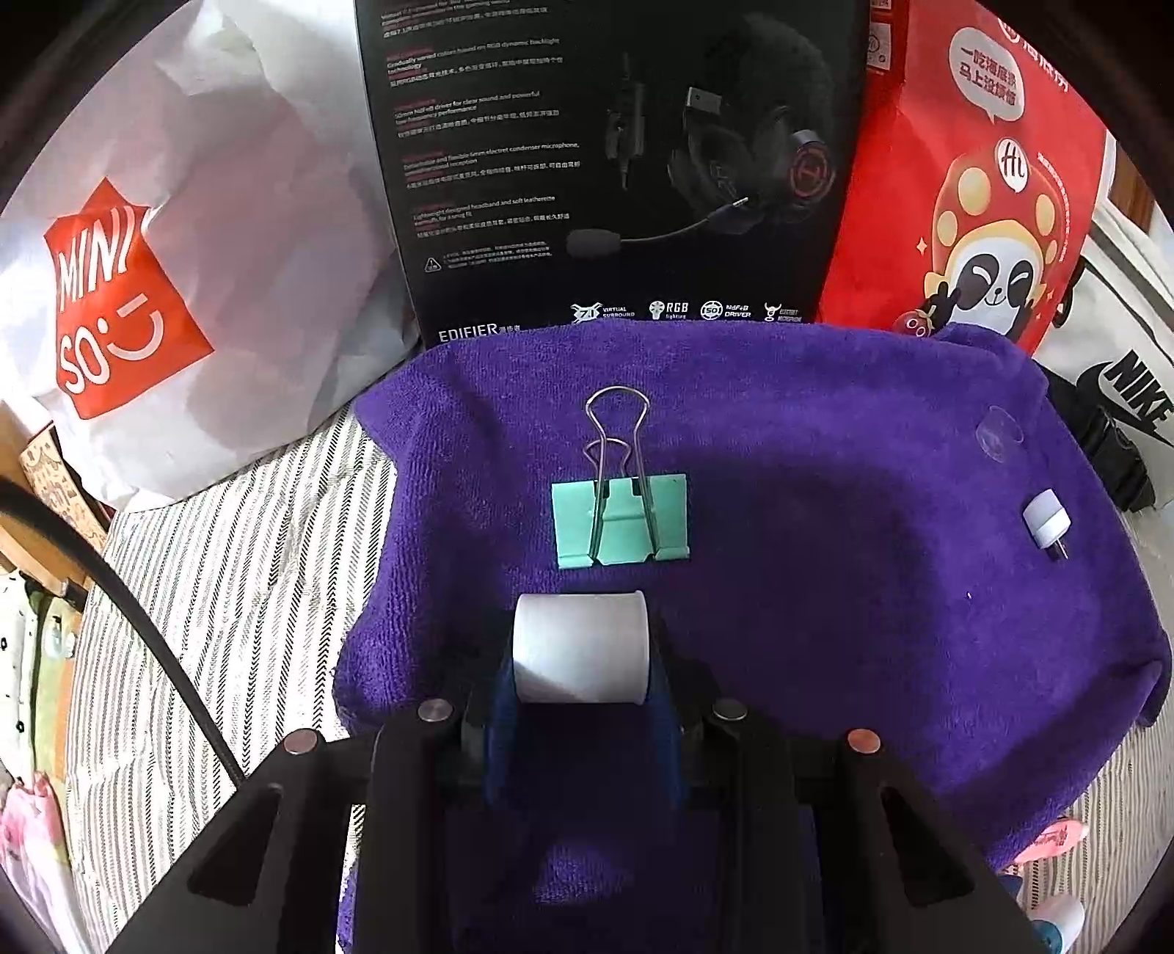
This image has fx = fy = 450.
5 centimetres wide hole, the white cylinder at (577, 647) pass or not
Yep
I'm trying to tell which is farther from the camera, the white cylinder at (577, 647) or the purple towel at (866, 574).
purple towel
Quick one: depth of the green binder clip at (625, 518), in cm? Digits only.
13.4
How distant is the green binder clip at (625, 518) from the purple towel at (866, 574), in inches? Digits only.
3.5
